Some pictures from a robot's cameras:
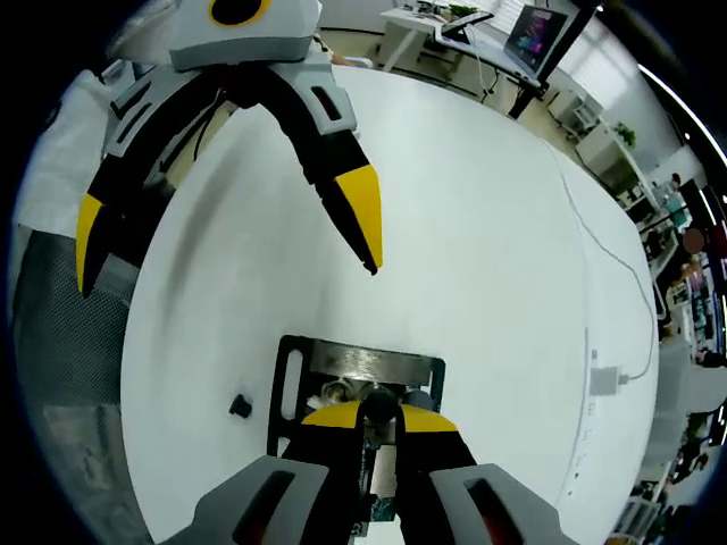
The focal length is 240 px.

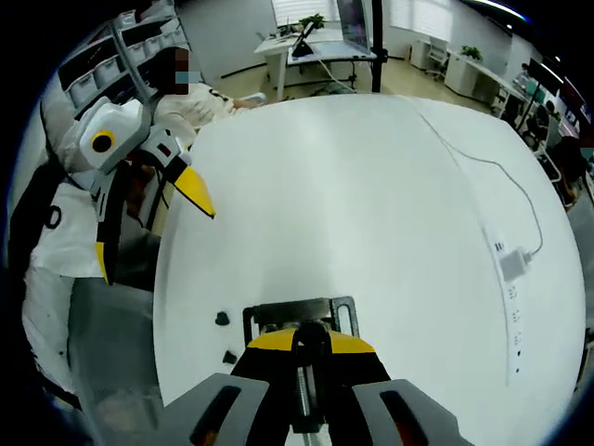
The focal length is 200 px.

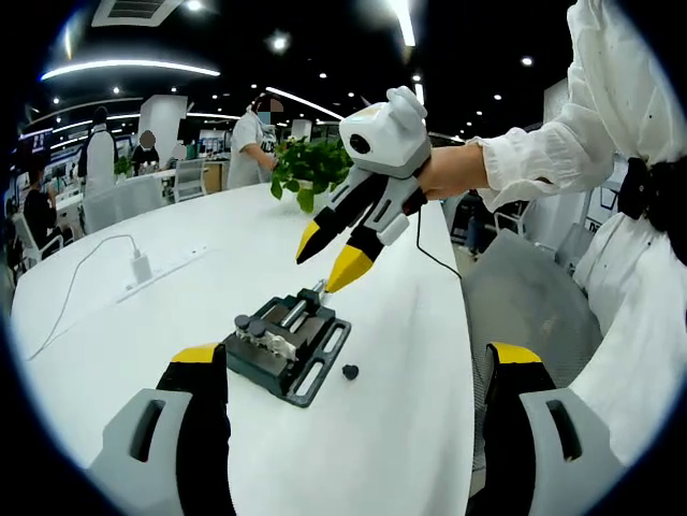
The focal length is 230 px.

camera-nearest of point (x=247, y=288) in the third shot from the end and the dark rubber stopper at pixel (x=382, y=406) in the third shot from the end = the dark rubber stopper at pixel (x=382, y=406) in the third shot from the end
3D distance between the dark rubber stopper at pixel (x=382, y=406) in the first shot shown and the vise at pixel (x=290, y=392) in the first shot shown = 3.4 inches
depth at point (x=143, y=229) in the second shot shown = 12.8 inches
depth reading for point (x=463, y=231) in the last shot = 112.7 inches
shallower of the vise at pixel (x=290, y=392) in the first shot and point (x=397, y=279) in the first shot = the vise at pixel (x=290, y=392) in the first shot
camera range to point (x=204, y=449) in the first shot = 5.3 inches
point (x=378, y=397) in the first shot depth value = 4.7 inches
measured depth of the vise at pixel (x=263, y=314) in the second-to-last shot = 7.3 inches
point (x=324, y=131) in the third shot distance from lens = 217.2 inches
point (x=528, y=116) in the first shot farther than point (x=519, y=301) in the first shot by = 73.3 inches
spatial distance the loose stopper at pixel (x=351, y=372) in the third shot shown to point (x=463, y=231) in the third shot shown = 120.6 inches
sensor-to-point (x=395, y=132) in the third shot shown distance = 6.9 inches
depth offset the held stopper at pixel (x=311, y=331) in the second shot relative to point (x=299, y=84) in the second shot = -76.9 inches
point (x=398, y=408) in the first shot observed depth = 4.2 inches
